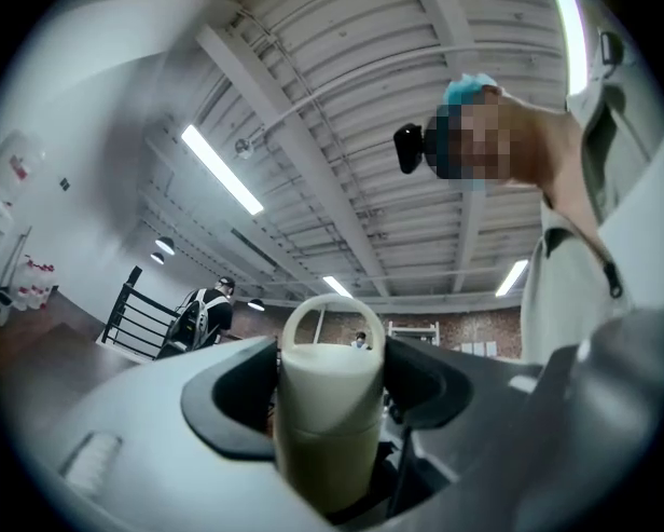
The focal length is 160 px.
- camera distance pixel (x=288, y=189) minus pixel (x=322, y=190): 0.45 metres
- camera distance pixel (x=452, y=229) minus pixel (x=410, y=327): -1.40 metres
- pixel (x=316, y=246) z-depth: 3.04 metres
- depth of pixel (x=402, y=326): 3.49 metres
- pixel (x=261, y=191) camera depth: 2.11 metres
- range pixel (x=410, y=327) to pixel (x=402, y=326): 0.17 metres
